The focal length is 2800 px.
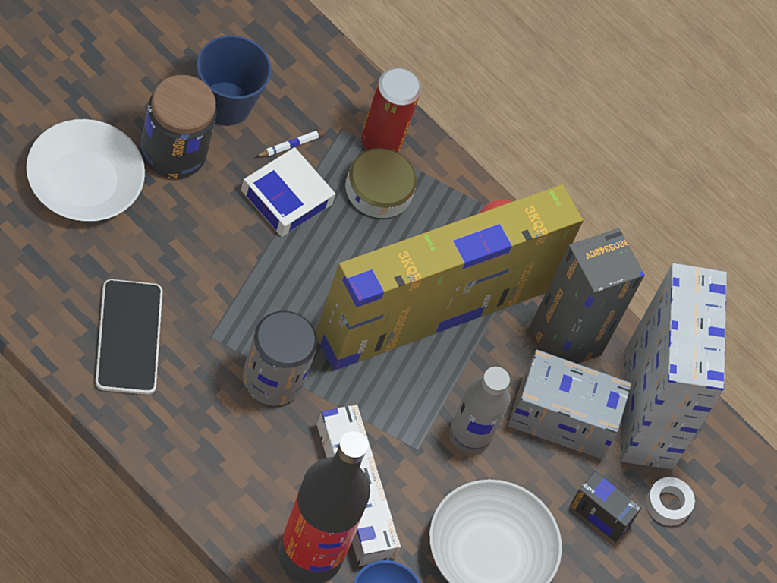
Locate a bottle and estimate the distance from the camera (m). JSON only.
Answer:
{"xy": [480, 411], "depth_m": 3.241}

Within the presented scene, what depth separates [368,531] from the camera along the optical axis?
3222 millimetres

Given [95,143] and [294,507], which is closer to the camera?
[294,507]

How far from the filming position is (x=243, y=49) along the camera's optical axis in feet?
11.37

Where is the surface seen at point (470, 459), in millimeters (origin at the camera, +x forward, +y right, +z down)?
(3331, 98, 200)

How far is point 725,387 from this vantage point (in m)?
4.21

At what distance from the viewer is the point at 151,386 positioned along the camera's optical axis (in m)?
3.29

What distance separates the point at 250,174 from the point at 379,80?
0.20 meters

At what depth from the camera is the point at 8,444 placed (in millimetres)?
3953

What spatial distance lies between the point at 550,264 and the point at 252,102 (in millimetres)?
419

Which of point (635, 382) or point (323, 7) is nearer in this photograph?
point (635, 382)

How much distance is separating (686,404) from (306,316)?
0.48m

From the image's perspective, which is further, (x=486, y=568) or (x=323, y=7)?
(x=323, y=7)

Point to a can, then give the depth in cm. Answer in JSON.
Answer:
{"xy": [381, 183], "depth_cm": 344.9}

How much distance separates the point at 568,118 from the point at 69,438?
968 millimetres

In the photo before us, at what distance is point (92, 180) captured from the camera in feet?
11.20

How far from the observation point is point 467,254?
3.25m

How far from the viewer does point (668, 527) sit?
131.33 inches

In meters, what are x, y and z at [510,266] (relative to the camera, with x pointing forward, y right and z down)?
(3.325, 0.145, -0.029)
